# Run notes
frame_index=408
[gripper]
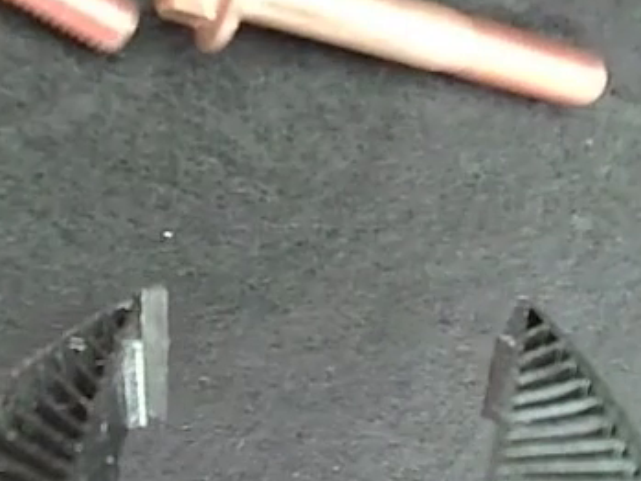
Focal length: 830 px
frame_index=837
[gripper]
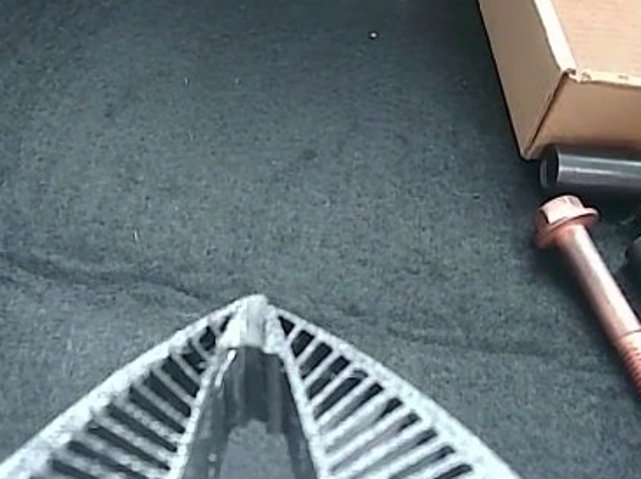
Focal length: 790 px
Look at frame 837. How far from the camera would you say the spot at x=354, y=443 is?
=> 9.8cm.
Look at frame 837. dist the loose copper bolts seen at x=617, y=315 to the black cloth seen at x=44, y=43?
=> 19.7cm.
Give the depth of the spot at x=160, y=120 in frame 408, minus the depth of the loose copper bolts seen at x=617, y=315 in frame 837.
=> -8.6cm.
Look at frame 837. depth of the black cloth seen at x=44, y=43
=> 26.1cm.
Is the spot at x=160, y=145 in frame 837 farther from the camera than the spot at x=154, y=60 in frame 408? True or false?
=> True.
